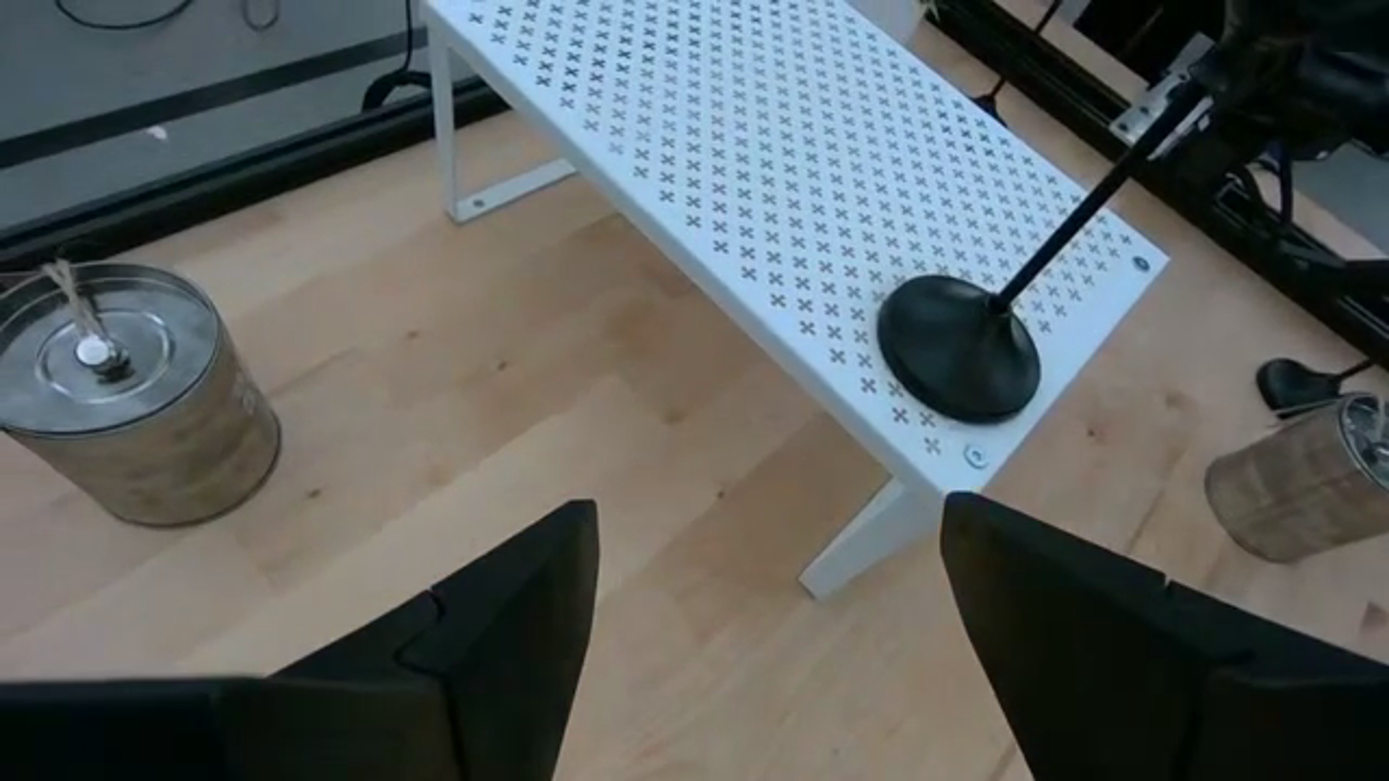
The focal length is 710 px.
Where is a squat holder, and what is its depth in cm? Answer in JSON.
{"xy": [126, 391], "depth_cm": 25.0}
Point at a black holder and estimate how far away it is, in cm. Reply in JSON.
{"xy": [958, 346], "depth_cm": 26.4}
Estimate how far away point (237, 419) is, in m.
0.29
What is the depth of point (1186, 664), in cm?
6.0
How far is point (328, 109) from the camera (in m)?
1.58
